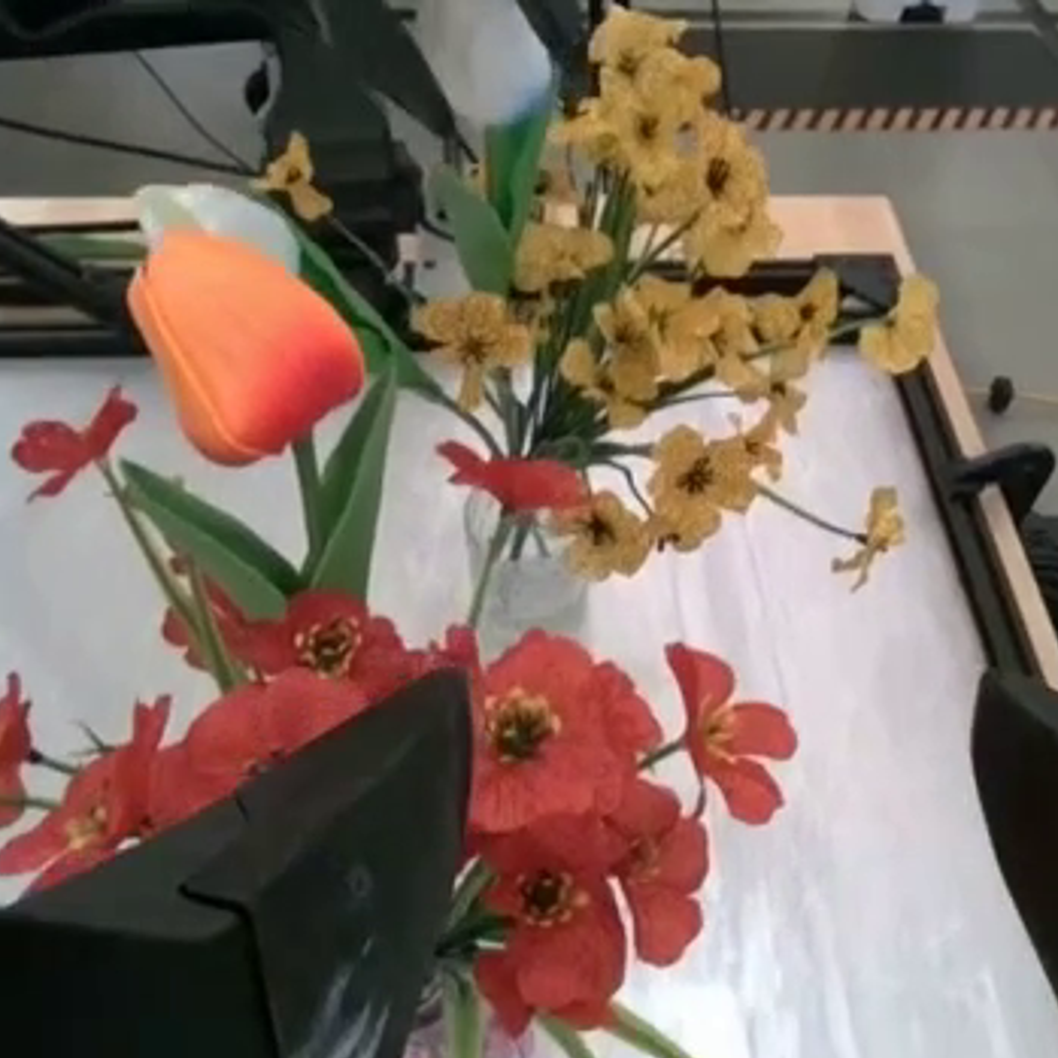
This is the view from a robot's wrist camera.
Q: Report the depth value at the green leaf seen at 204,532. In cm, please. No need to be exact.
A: 20 centimeters
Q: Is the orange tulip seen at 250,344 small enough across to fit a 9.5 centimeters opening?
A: Yes
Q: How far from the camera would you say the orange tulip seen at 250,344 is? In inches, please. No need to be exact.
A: 7 inches
